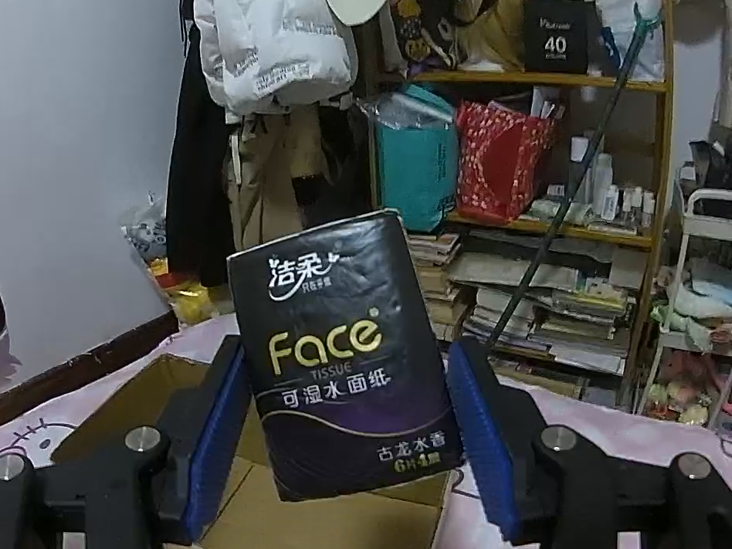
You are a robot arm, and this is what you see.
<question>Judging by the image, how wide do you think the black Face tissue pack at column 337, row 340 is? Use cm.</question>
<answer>4</answer>
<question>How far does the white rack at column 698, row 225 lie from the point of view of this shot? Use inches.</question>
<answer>26</answer>
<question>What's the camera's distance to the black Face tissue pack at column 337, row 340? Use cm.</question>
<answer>11</answer>
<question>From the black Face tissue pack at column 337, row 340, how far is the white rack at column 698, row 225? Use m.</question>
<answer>0.82</answer>
